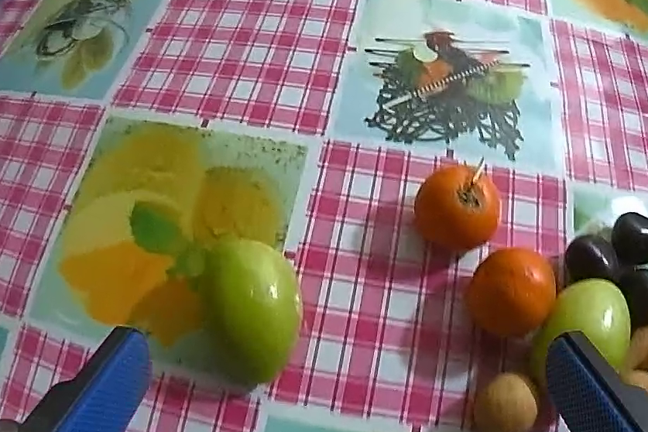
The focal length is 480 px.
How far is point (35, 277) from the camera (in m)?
0.188
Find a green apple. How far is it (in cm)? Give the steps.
Position in the image: (252, 301)
Opposite edges: (206, 318), (300, 299)
Size in the image = √((300 - 206)² + (318 - 299)²) = 96 px
Physical size ≈ 3.4 cm
Depth = focal length × physical size / size in the image = 480 × 3.4 / 96 = 17.0 cm
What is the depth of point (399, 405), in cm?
16.9
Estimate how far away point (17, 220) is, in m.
0.202
